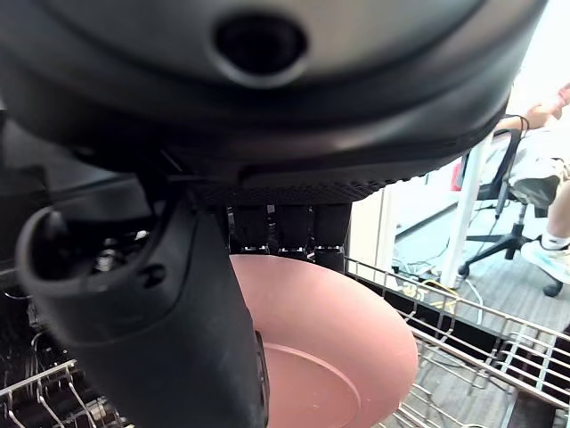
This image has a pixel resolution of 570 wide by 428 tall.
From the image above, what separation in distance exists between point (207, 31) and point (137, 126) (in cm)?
2.0

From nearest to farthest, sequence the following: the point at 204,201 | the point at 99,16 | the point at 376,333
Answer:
the point at 99,16, the point at 204,201, the point at 376,333

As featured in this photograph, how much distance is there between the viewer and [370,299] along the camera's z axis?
0.110 metres

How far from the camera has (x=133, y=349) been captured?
0.054m

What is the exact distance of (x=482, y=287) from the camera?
44.28 inches

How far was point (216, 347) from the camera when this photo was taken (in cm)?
6.5

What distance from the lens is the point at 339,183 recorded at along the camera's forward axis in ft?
0.248

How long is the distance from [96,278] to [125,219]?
0.48 inches

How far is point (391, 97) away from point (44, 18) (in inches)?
2.10

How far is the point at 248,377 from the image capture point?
77 millimetres

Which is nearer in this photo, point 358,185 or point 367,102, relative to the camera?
point 367,102

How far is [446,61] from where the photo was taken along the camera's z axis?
4.4 centimetres

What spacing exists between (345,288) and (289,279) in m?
0.023

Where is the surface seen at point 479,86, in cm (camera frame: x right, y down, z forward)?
(3.5, -2.5, 4.8)

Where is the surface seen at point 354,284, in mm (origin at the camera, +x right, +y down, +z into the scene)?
(28, 24, 108)

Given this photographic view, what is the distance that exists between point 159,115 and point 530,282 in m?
1.574

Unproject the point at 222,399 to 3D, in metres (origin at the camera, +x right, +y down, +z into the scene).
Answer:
(-0.016, 0.045, 0.070)

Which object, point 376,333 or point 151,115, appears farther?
point 376,333

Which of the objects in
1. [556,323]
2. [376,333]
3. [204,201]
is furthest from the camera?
[556,323]

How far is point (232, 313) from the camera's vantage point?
6.9cm

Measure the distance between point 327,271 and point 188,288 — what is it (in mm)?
62

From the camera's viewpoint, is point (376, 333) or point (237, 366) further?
point (376, 333)

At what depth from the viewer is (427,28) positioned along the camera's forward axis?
1.58 inches
